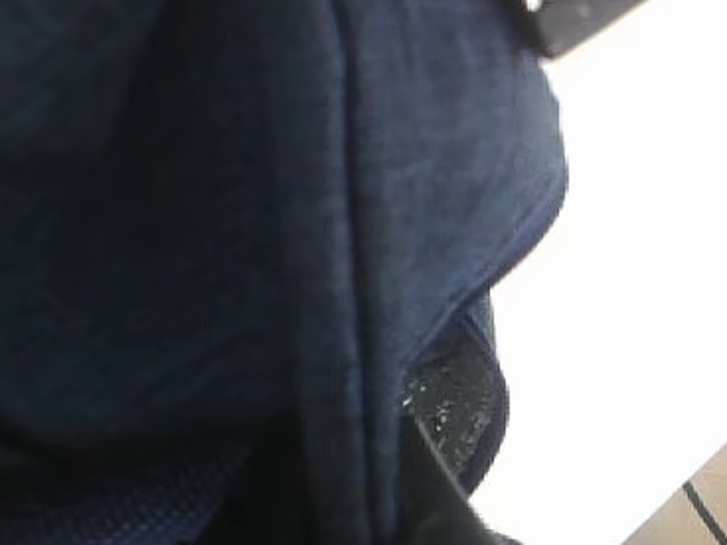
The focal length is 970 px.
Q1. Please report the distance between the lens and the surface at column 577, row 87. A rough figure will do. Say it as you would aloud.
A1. Thirty-six centimetres.

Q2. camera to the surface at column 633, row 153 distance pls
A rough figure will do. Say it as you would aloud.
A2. Thirty-seven centimetres.

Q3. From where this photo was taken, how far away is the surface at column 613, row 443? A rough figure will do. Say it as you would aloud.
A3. Thirty-eight centimetres.

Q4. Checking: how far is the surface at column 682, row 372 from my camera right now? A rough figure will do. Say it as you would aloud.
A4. Thirty-nine centimetres.

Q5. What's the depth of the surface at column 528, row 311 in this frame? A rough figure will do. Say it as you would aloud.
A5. Thirty-six centimetres.

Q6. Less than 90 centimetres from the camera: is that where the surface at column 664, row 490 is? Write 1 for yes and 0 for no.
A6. 1

